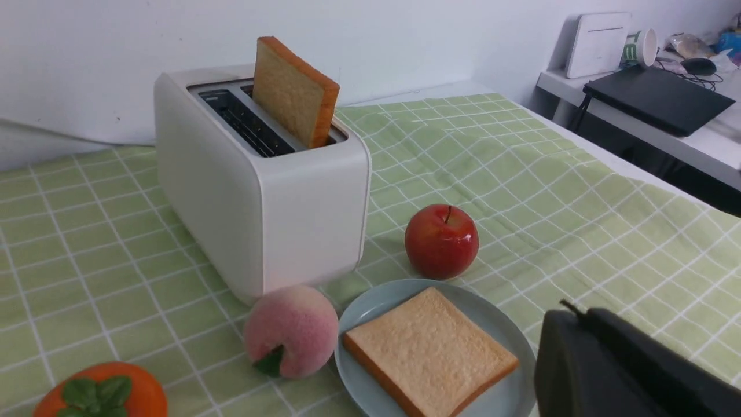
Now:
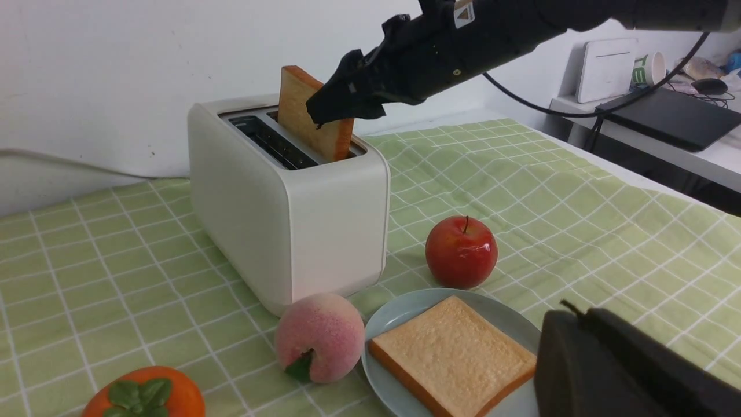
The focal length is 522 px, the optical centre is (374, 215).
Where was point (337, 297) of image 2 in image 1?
[311, 291]
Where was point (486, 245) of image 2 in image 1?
[468, 237]
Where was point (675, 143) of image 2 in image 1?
[662, 127]
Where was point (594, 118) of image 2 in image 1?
[582, 96]
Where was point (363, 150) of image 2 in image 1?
[344, 136]
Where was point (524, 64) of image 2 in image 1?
[515, 36]
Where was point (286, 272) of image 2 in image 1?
[258, 262]
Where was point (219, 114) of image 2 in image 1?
[188, 87]
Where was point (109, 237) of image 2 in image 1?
[70, 210]
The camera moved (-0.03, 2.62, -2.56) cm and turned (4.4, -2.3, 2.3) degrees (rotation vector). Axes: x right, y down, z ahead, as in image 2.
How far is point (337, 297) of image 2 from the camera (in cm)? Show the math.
In image 1: (311, 291)
Lens distortion: small
With the camera's turn undone = (311, 291) rotated by (-4.4, 2.3, -2.3) degrees = (335, 334)
Shift in y = 334 - 297 = 37 px
Pixels from centre = 334 - 215 = 119 px
Depth = (focal length * move down - pixels from centre * move ahead) / shift = (522 * 2.62 - 119 * (-2.56)) / 37 = (1367.64 - (-304.64)) / 37 = 1672.28 / 37 = 45.2 cm
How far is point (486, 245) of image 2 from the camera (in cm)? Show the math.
In image 1: (468, 237)
Lens distortion: small
With the camera's turn undone = (468, 237) rotated by (-4.4, 2.3, -2.3) degrees = (492, 273)
Shift in y = 273 - 245 = 28 px
Pixels from centre = 273 - 215 = 58 px
Depth = (focal length * move down - pixels from centre * move ahead) / shift = (522 * 2.62 - 58 * (-2.56)) / 28 = (1367.64 - (-148.48)) / 28 = 1516.12 / 28 = 54.1 cm
